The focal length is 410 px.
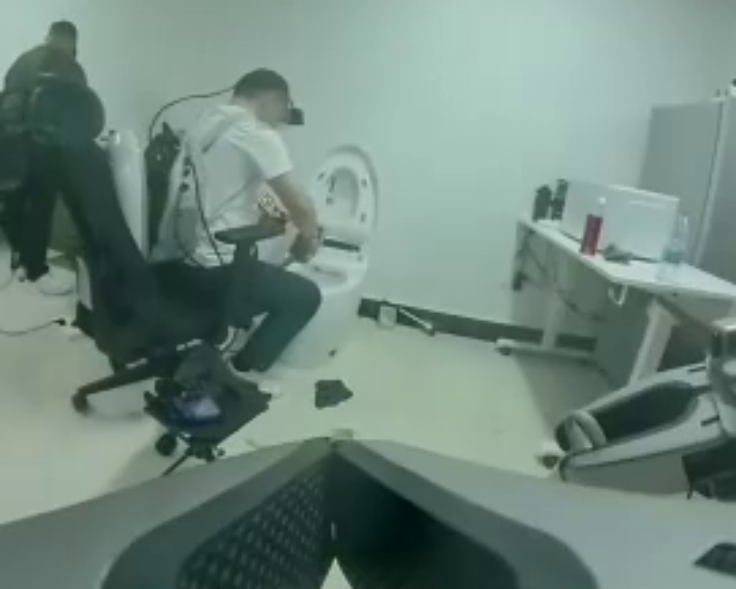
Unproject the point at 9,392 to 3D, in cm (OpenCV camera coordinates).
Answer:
(-128.9, 41.3, 119.3)

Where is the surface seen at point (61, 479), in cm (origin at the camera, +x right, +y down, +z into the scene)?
(-86.0, 56.9, 97.6)

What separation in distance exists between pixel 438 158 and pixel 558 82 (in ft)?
2.628

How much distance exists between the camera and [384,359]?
6.806ft

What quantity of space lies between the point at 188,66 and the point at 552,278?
254.9cm

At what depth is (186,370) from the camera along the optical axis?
1072 mm

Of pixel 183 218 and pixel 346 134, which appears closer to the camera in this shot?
pixel 183 218

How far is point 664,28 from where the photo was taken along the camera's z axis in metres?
1.775

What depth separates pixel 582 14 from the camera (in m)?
1.822

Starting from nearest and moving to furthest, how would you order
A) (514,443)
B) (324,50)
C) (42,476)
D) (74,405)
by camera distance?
(42,476) → (74,405) → (514,443) → (324,50)

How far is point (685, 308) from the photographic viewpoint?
0.988 meters

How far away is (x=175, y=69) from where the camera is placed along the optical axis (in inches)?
85.54

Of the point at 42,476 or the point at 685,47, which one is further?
the point at 685,47

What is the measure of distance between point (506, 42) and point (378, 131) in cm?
88.1

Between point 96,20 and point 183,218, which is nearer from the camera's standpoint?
point 183,218

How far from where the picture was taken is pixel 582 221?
1.617 metres

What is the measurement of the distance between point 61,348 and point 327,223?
1376 millimetres

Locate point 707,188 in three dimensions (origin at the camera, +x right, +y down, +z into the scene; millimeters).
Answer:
(1532, -413, 1522)

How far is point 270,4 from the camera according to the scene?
6.538ft

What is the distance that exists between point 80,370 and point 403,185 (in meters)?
1.837

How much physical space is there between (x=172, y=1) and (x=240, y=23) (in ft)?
1.808

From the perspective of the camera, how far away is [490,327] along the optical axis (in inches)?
95.82

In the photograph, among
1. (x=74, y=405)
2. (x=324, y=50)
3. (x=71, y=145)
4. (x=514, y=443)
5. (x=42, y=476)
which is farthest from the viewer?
(x=324, y=50)
